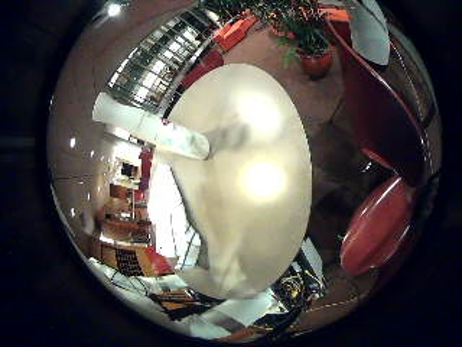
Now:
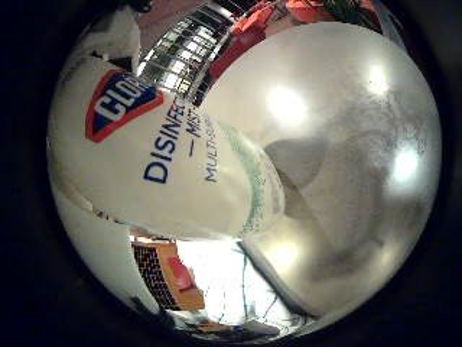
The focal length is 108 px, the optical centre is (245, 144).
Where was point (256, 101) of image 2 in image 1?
[190, 114]
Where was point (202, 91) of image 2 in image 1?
[179, 93]
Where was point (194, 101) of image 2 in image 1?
[171, 102]
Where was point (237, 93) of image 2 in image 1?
[186, 108]
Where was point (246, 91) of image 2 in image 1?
[189, 108]
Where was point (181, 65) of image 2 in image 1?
[161, 65]
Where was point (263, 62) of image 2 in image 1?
[199, 91]
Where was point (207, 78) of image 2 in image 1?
[185, 81]
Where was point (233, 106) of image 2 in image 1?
[183, 115]
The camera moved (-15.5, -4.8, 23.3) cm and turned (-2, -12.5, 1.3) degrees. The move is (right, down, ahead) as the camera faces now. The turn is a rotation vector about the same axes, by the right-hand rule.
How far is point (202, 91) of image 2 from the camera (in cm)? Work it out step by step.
Same point in image 1: (179, 93)
Lens distortion: too large to triangulate
Depth by eye ≈ 397.2 cm
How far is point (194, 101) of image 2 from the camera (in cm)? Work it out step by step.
Same point in image 1: (171, 102)
Lens distortion: too large to triangulate
Depth by eye ≈ 390.9 cm
